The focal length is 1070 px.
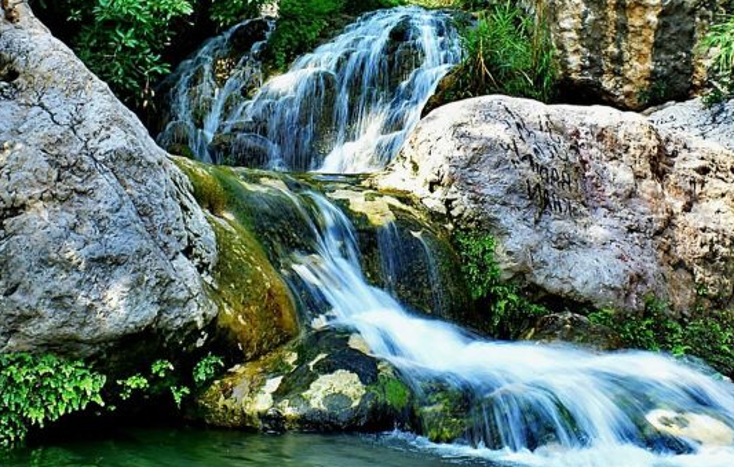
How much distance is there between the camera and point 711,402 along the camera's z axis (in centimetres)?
719

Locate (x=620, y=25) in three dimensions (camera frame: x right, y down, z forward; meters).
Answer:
(2.82, -2.33, 12.12)

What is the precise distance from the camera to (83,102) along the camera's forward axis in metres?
6.59

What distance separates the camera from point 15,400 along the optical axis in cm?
582

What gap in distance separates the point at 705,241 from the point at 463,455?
4.28m

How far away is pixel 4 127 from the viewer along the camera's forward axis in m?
6.30

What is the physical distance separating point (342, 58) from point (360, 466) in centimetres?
705

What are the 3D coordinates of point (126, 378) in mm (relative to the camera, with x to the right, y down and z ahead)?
(-1421, 852, 6250)

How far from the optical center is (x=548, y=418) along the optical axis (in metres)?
6.55

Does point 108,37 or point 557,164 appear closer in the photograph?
point 557,164

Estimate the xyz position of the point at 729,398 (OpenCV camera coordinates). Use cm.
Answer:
(235, 107, 730)

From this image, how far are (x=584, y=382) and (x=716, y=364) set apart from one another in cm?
220

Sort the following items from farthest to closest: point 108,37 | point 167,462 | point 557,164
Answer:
point 108,37, point 557,164, point 167,462

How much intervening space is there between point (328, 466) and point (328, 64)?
7.00m

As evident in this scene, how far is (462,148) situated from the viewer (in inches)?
351

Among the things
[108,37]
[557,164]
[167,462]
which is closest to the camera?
[167,462]

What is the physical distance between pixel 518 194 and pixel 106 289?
3.91 metres

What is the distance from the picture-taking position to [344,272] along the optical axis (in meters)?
7.92

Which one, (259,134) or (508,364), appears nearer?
(508,364)

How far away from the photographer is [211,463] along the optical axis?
18.7 feet

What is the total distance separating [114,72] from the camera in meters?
10.9

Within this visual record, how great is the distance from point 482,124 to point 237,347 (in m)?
3.33
